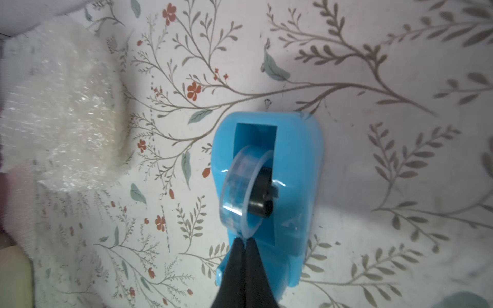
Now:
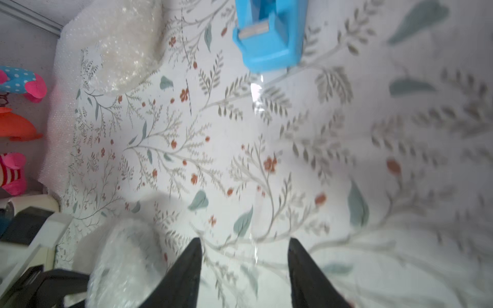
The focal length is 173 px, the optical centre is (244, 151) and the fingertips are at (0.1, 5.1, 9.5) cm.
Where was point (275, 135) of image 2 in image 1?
out of view
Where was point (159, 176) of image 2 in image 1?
[137, 298]
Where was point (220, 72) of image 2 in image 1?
[202, 222]
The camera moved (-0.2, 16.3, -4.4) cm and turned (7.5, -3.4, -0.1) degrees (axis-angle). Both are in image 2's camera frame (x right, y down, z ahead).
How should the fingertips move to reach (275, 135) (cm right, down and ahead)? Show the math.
Same point in image 1: out of view, so can't triangulate
Depth ≈ 15.6 cm
Right of the camera = (x - centre x) · depth / focal length = (275 - 244) · 15.6 / 173 = 2.8 cm
Down from the camera = (y - centre y) · depth / focal length = (135 - 151) · 15.6 / 173 = -1.4 cm
From the fingertips = (right, down, depth) - fingertips = (2.8, -1.4, 15.6) - (0.1, 5.1, 9.5) = (2.7, -6.5, 6.1) cm
Would the fingertips close on that exact spot? no
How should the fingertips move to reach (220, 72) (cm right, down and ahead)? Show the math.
Same point in image 1: (202, 222)
Lens distortion: small
With the camera's turn undone = (202, 222) rotated by (-7.5, 3.4, 0.1) degrees = (210, 249)
Disparity in y = 249 - 72 = 177 px
Pixels from centre = 249 - 151 = 98 px
Depth = (focal length · move down - pixels from centre · move ahead) / disparity = (173 · 16.3 - 98 · (-4.4)) / 177 = (2819.9 - (-431.2)) / 177 = 3251.1 / 177 = 18.4 cm
Right of the camera ≈ -2.6 cm
Down from the camera ≈ -7.8 cm
From the fingertips = (right, down, depth) - fingertips = (-2.6, -7.8, 18.4) - (0.1, 5.1, 9.5) = (-2.7, -12.9, 8.9) cm
Would the fingertips close on that exact spot? no
